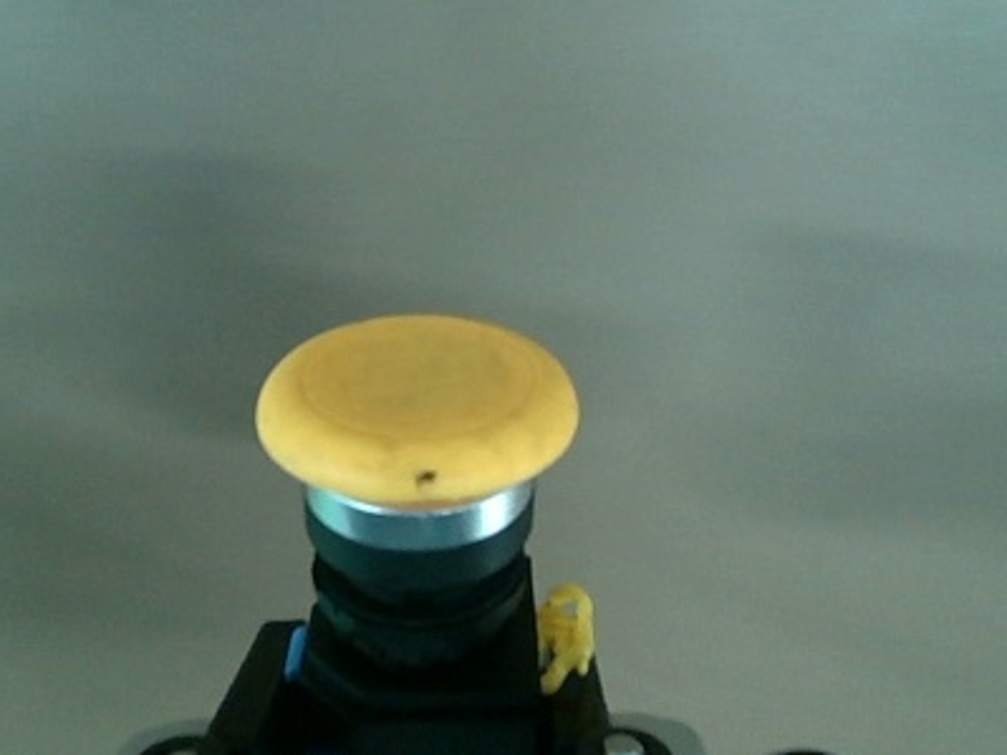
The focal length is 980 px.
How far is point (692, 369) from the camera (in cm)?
27.4
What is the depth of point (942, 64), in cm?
23.5
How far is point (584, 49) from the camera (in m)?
0.245
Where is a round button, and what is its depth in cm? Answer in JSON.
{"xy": [394, 410], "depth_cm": 12.9}
